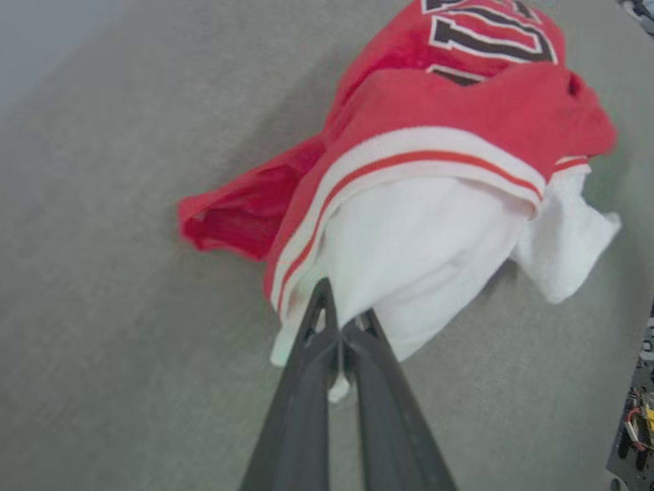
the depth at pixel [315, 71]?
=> 25.1 centimeters
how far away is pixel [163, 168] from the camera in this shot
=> 21.1 centimeters
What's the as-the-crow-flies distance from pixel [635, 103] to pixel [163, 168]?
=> 50.7 centimeters
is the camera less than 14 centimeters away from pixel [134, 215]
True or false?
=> false
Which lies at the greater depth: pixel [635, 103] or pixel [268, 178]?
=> pixel [635, 103]
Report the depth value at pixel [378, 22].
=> 27.6 centimeters
